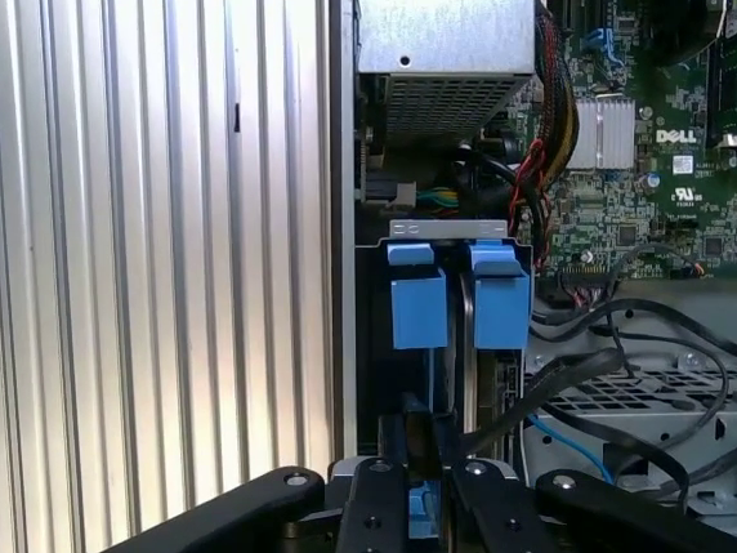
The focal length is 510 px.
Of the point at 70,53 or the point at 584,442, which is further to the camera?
the point at 70,53

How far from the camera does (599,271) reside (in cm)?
32.7

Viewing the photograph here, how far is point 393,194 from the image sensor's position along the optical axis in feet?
0.676

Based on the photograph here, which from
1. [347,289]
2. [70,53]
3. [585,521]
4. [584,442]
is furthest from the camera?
[70,53]

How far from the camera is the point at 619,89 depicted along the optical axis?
0.317 metres

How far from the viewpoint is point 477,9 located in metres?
0.176

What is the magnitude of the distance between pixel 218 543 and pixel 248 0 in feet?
1.126

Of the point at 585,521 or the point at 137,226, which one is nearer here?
the point at 585,521

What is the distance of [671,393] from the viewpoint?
285mm

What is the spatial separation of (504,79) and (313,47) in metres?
0.198

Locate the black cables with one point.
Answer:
[608, 366]

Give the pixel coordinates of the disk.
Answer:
[418, 511]

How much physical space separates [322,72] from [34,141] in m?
0.194

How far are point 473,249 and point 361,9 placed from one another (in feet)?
0.303

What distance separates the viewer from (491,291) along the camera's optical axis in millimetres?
186

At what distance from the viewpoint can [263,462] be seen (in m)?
0.351

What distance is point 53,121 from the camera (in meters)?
0.334

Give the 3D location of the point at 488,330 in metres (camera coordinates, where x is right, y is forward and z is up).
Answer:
(0.044, 0.186, -0.020)

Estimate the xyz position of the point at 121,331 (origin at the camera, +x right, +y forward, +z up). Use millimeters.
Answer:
(-166, 344, -37)
